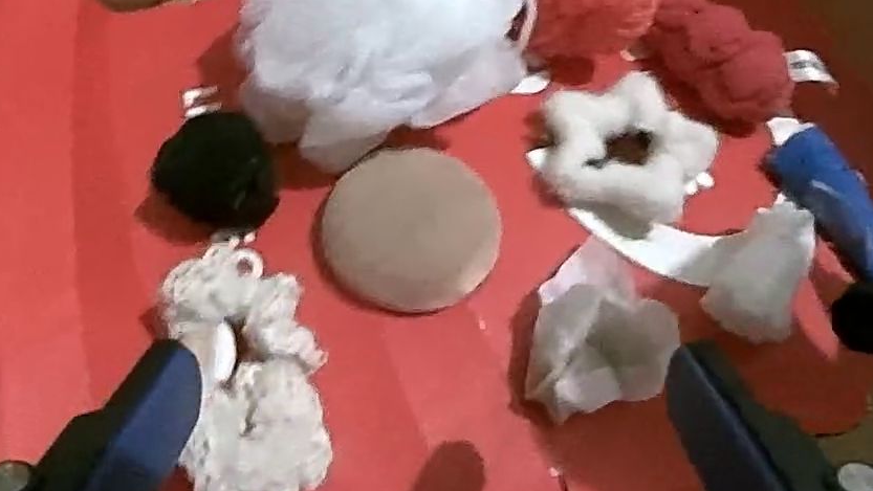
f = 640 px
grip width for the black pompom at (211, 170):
3.8 cm
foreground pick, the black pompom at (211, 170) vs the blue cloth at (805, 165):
the black pompom
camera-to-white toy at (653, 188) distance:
20.1 cm
